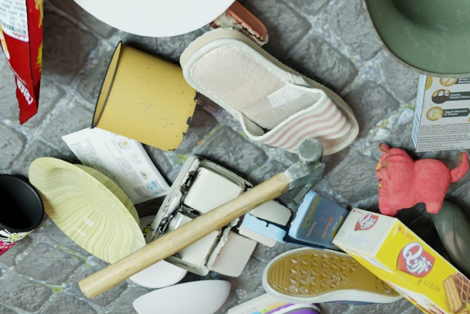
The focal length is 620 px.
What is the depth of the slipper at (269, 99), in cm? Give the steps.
Edges: (186, 47), (346, 147)
Actual size parallel to the image plane ≈ 21.7 cm
Apparent size = sqrt((346 - 186)^2 + (147 - 47)^2) = 189 px
Depth = focal length * actual size / apparent size = 620 * 21.7 / 189 = 71.2 cm
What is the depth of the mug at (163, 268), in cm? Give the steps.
Edges: (153, 215), (153, 288)
Actual size parallel to the image plane ≈ 10.6 cm
Apparent size = 288 - 215 = 73 px
Depth = focal length * actual size / apparent size = 620 * 10.6 / 73 = 90.0 cm
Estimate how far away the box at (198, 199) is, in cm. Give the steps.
Edges: (172, 183), (277, 241)
Actual size parallel to the image plane ≈ 16.5 cm
Apparent size = sqrt((277 - 172)^2 + (241 - 183)^2) = 120 px
Depth = focal length * actual size / apparent size = 620 * 16.5 / 120 = 85.2 cm
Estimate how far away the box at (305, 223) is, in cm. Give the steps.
Edges: (244, 215), (343, 222)
Actual size parallel to the image plane ≈ 13.3 cm
Apparent size = sqrt((343 - 244)^2 + (222 - 215)^2) = 99 px
Depth = focal length * actual size / apparent size = 620 * 13.3 / 99 = 83.3 cm
